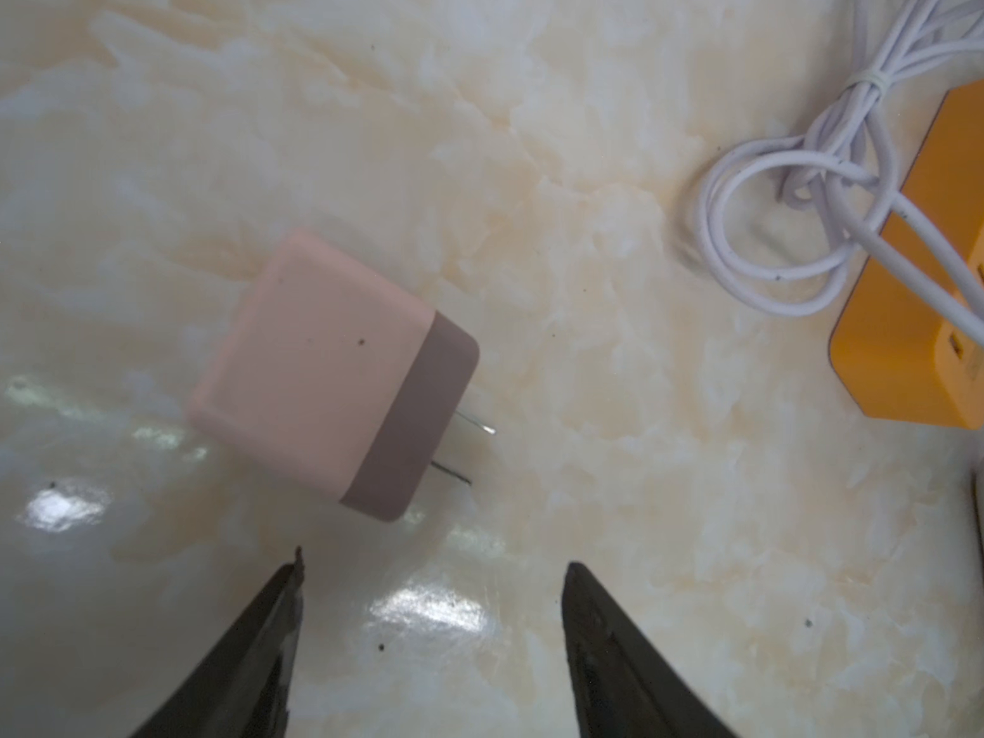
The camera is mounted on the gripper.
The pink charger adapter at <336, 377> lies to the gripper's left.
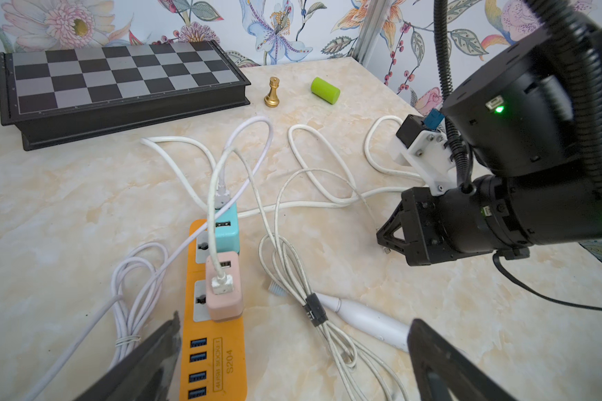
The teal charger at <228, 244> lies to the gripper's left.
